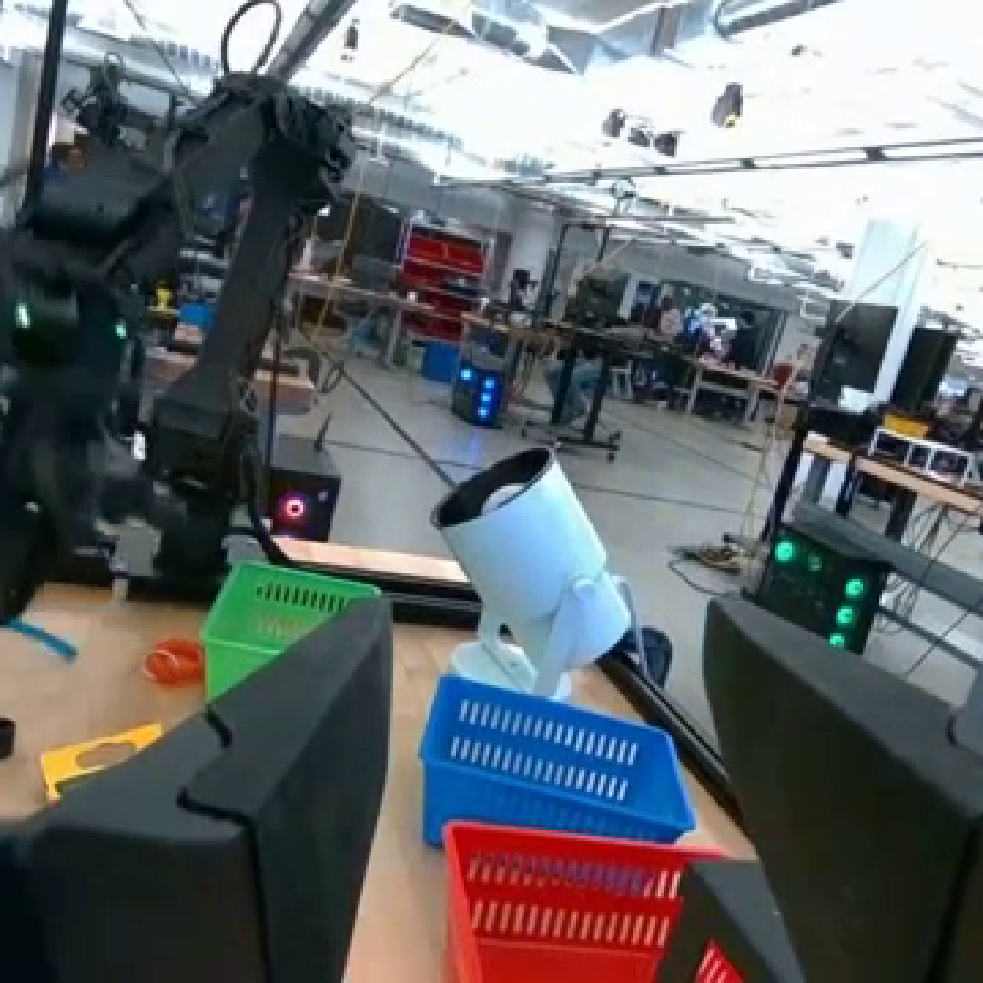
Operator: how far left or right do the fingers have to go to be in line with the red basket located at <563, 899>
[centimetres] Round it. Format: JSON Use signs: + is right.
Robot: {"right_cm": 3}
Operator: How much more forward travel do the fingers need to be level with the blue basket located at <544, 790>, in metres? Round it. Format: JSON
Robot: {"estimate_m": 0.31}
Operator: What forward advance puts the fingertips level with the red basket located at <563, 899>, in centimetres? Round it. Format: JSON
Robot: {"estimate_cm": 24}
